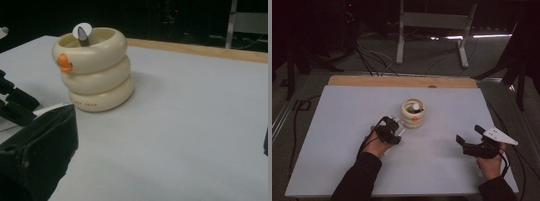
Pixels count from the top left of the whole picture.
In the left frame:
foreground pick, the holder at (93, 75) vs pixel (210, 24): holder at (93, 75)
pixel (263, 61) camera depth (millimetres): 382
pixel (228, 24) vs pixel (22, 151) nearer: pixel (22, 151)
